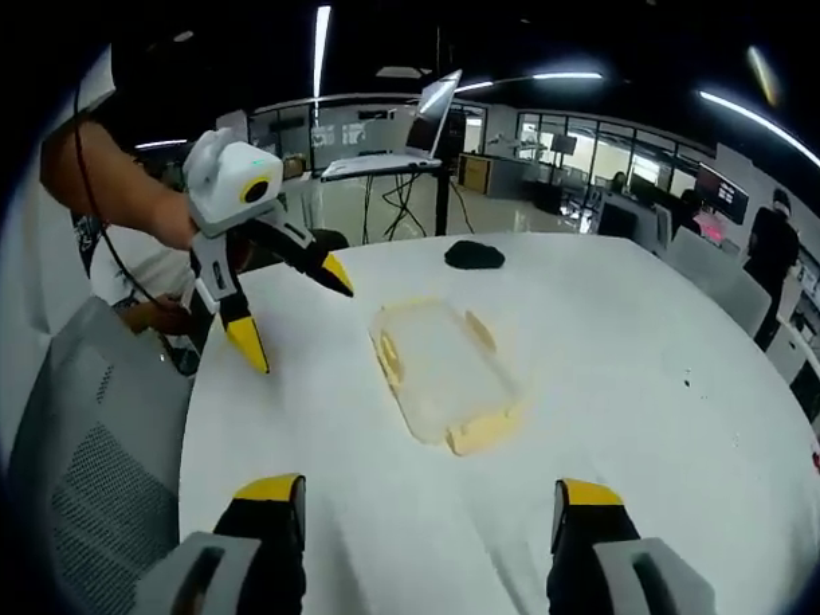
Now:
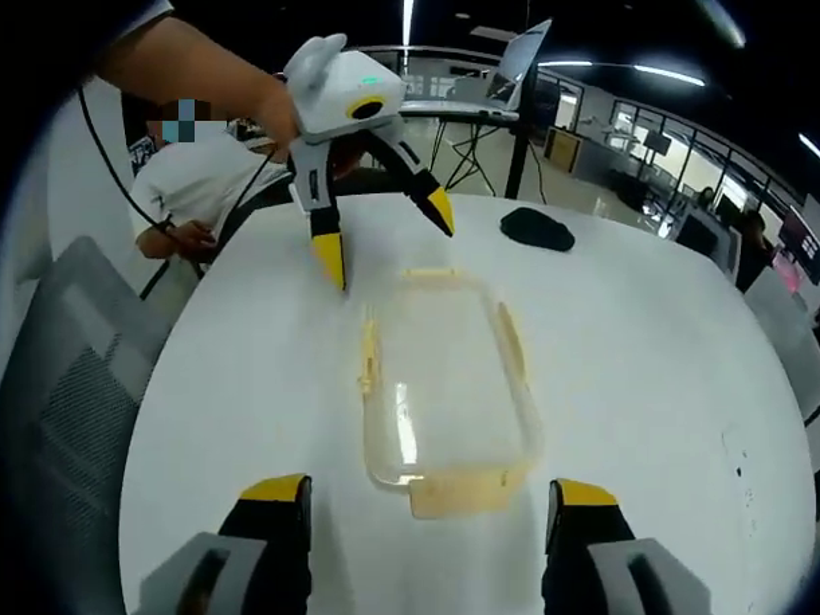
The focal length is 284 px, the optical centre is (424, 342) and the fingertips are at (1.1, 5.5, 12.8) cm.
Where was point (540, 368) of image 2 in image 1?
[506, 349]
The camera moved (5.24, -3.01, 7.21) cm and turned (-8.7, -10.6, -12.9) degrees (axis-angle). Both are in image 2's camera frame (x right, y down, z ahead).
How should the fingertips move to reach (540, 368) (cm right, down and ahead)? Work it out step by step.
Same point in image 1: (506, 349)
Lens distortion: small
Without the rotation = (506, 349) rotated by (8.7, 10.6, 12.9) degrees = (568, 331)
Parallax in y = 331 - 368 = -37 px
Pixels from centre = 331 - 342 = -11 px
Depth = (focal length * move down - pixels from centre * move ahead) / parallax = (284 * (-3.01) - (-11) * 7.21) / (-37) = (-854.84 - (-79.31)) / (-37) = -775.53 / (-37) = 21.0 cm
Right of the camera: about 9.2 cm
Down from the camera: about 2.0 cm
From the fingertips = (right, down, depth) - fingertips = (9.2, 2.0, 21.0) - (1.1, 5.5, 12.8) = (8.1, -3.5, 8.2) cm
Between the fingers? no
